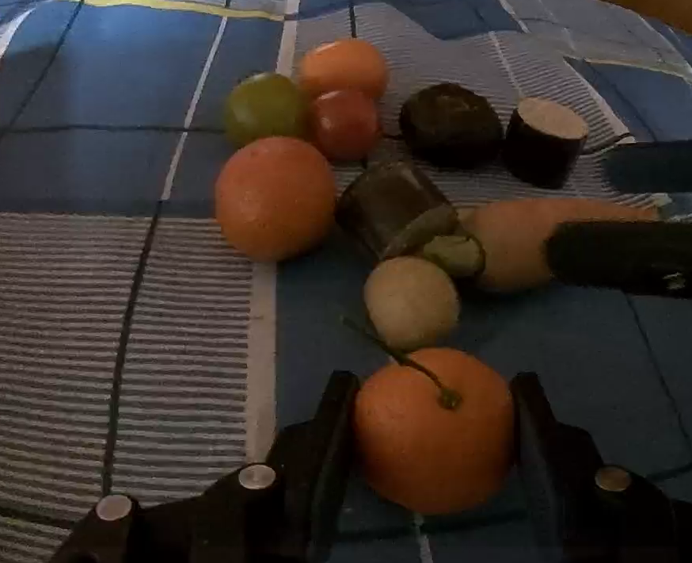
> please estimate depth for pixel (153, 401)
0.121 m
> Could you tell me how far apart pixel (47, 172) and pixel (221, 324) really are?
0.106 m
> Given 0.2 m, is pixel (571, 244) nearer the camera than that? Yes or no?
yes
